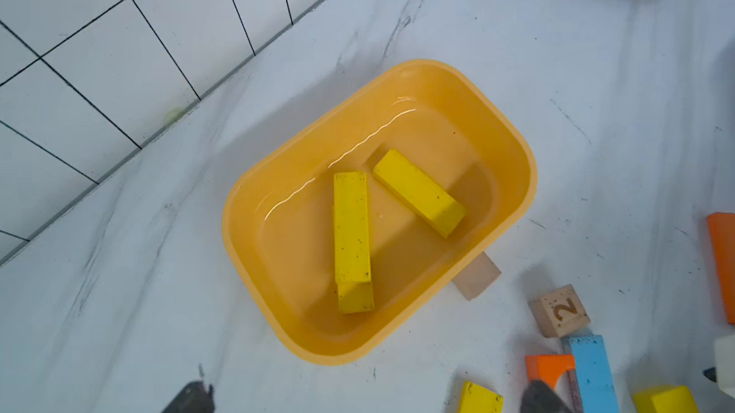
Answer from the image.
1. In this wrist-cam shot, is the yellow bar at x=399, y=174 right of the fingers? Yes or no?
yes
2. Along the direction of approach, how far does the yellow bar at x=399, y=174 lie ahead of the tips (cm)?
28.1
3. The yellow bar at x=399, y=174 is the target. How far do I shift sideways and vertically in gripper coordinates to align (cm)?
4.3 right; 10.1 down
